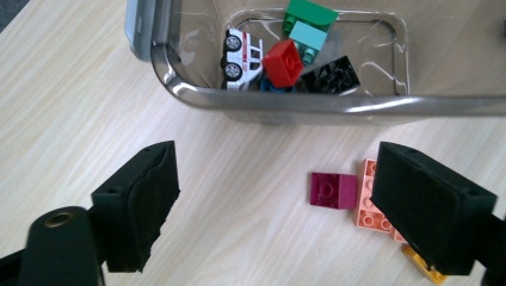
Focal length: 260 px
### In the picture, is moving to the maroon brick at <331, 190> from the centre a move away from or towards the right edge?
Towards

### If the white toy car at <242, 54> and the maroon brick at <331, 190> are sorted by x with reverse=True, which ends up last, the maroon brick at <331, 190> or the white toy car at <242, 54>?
The white toy car

